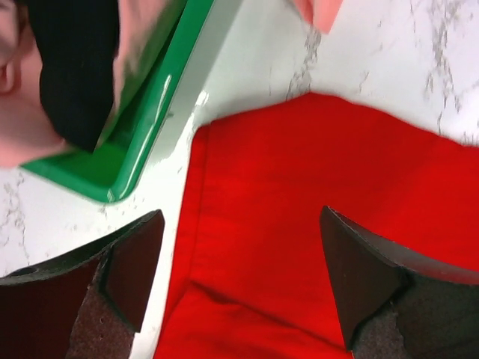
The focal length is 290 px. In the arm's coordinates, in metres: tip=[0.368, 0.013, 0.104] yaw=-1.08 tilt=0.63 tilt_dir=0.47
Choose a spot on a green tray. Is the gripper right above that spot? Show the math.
Green tray: at (103, 176)
Going straight down, the gripper lands at: (240, 175)
Offset right in the picture ≈ -0.086 m
Offset up in the picture ≈ 0.012 m
Picture right, in the arm's axes = (cos(yaw), sin(yaw)) = (cos(-1.08), sin(-1.08)) = (0.471, -0.882)
Picture up, in the arm's axes = (-sin(yaw), cos(yaw)) = (0.882, 0.471)
Move = offset right · picture right + offset up · picture up = -0.086 · (0.471, -0.882) + 0.012 · (0.882, 0.471) = (-0.030, 0.082) m
Goal = tip + move = (0.368, 0.013) + (-0.030, 0.082) = (0.338, 0.095) m
Distance to move = √((-0.030)² + 0.082²) = 0.087 m
Lined up (within 0.02 m)? 0.087 ≥ 0.02, so no
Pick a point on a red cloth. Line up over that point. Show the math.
Red cloth: at (250, 295)
Going straight down, the gripper lands at: (240, 175)
Offset right in the picture ≈ 0.009 m
Offset up in the picture ≈ -0.117 m
Picture right, in the arm's axes = (cos(yaw), sin(yaw)) = (cos(-1.08), sin(-1.08)) = (0.471, -0.882)
Picture up, in the arm's axes = (-sin(yaw), cos(yaw)) = (0.882, 0.471)
Move = offset right · picture right + offset up · picture up = 0.009 · (0.471, -0.882) + (-0.117) · (0.882, 0.471) = (-0.099, -0.063) m
Goal = tip + move = (0.368, 0.013) + (-0.099, -0.063) = (0.269, -0.050) m
Distance to move = √((-0.099)² + (-0.063)²) = 0.117 m
Lined up to begin with (within 0.02 m)? 0.117 ≥ 0.02, so no
